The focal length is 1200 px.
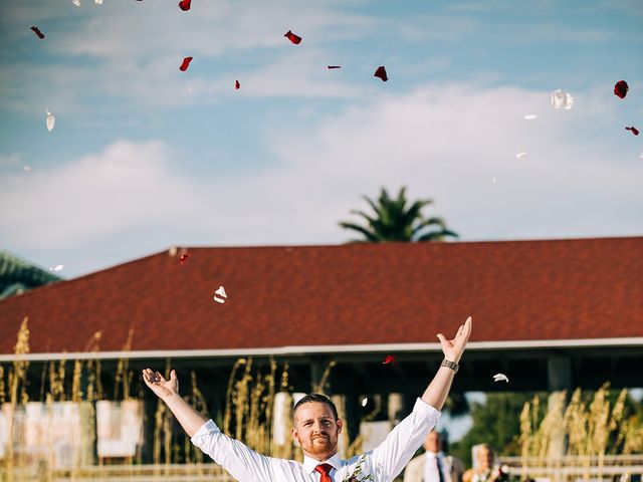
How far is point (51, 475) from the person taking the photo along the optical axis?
930 centimetres

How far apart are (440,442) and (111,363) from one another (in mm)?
9851

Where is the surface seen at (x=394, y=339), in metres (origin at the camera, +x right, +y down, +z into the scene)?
(1.16, 1.57, 19.12)

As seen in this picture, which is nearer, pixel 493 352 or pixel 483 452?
pixel 483 452

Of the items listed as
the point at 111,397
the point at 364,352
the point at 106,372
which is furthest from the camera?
the point at 111,397

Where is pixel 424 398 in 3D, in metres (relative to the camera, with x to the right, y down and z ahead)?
(0.38, 0.58, 4.44)

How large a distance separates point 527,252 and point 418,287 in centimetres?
283

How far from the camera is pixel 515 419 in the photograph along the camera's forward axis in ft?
235

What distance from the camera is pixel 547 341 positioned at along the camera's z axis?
18047mm

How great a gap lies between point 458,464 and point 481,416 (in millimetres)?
68019

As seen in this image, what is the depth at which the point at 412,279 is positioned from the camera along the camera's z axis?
22.6 meters

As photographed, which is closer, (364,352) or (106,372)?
(364,352)

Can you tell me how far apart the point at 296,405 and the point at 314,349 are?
43.9ft

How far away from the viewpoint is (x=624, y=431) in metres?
11.2

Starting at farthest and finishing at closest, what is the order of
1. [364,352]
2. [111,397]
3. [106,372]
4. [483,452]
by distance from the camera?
[111,397], [106,372], [364,352], [483,452]

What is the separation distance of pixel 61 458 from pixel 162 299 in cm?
774

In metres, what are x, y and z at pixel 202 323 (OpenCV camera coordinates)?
(-2.10, 1.46, 21.19)

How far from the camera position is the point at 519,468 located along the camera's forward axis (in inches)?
664

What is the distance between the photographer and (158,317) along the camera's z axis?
2161cm

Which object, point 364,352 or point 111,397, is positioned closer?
point 364,352

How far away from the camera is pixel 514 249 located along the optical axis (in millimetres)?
23891

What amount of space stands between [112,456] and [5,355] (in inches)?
478

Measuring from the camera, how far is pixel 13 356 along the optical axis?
18047 millimetres
